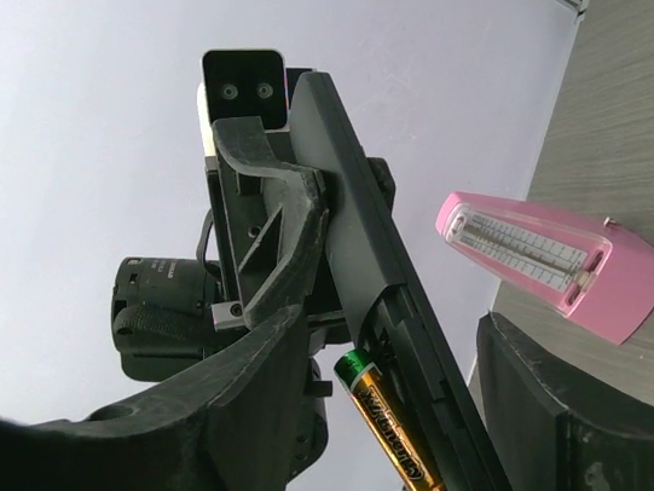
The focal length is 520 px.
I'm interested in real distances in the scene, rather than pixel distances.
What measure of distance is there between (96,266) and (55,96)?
0.204 metres

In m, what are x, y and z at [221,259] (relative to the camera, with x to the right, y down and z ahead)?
(-0.046, 0.006, 0.245)

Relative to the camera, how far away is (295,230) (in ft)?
0.563

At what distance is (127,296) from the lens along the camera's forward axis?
29.8 centimetres

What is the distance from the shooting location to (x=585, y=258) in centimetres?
43.1

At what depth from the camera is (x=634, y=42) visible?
57.4cm

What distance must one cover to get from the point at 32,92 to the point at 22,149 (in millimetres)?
66

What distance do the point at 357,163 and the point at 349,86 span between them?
602 millimetres

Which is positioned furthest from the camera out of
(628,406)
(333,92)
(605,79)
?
(605,79)

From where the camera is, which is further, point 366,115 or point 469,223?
point 366,115

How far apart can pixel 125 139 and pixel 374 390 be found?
627 mm

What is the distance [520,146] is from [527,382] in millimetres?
752

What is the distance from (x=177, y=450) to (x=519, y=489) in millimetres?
65

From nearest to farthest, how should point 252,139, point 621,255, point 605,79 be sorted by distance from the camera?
1. point 252,139
2. point 621,255
3. point 605,79

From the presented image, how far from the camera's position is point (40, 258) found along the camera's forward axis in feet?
2.184

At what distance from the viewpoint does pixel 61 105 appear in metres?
0.665

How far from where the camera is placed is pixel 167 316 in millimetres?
299

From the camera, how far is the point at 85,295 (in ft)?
2.215

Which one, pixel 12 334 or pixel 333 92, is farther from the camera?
pixel 12 334

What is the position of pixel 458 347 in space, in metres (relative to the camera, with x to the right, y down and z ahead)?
(0.198, 0.153, 0.760)

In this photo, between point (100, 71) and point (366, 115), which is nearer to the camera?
point (100, 71)

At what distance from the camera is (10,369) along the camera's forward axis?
2.175 feet

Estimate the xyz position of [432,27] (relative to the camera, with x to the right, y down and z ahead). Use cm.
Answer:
(15.2, -31.3, 74.5)
